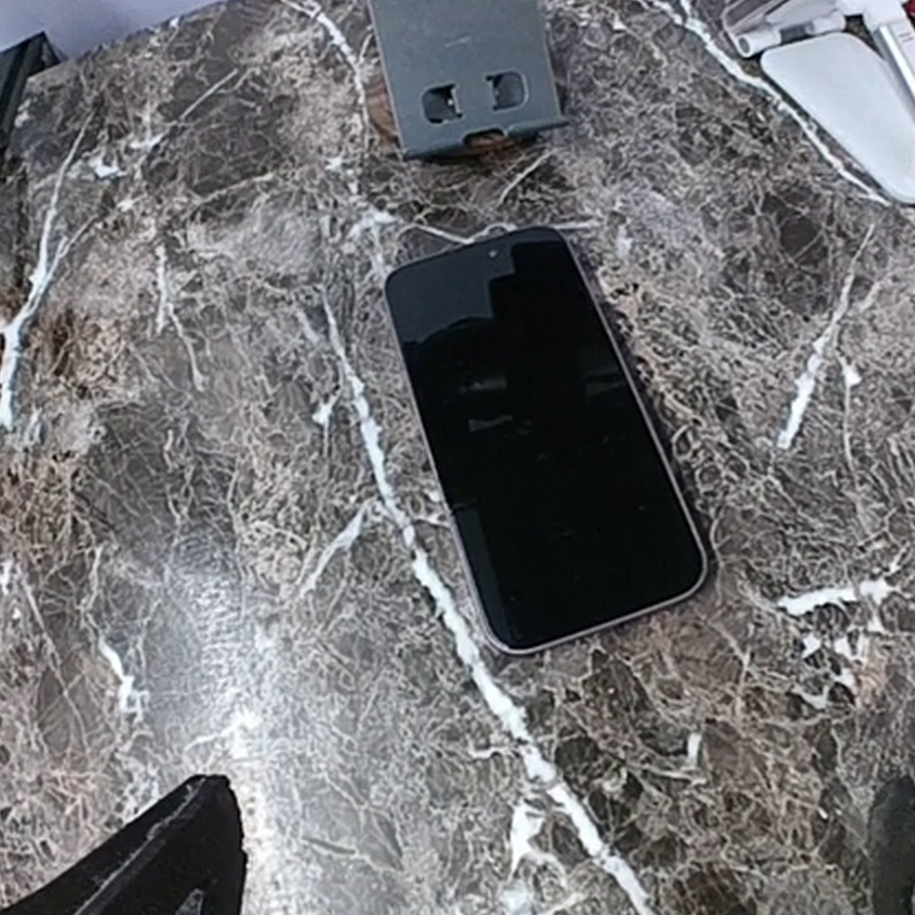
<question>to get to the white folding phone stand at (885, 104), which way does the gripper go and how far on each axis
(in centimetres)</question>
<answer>right 15.4 centimeters, up 10.0 centimeters, forward 28.4 centimeters</answer>
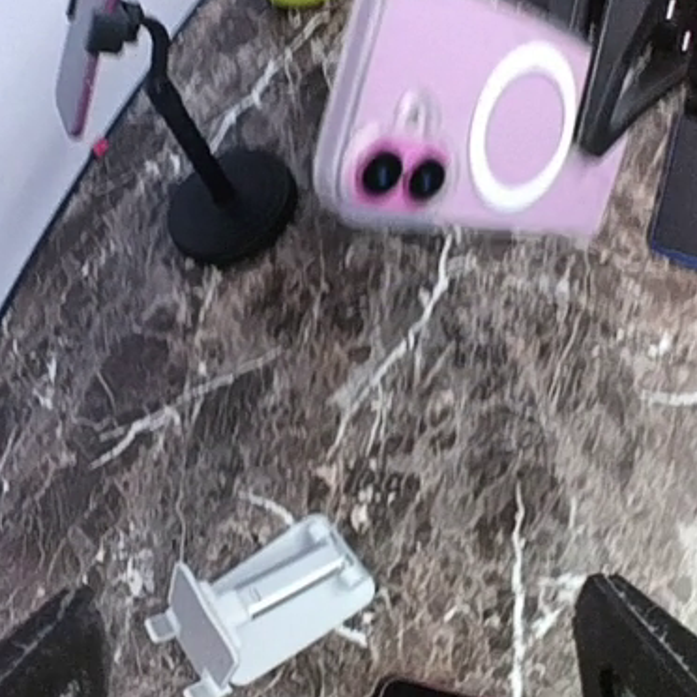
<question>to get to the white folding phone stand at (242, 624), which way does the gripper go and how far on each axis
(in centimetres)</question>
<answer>left 5.0 centimeters, down 20.8 centimeters, forward 14.7 centimeters</answer>
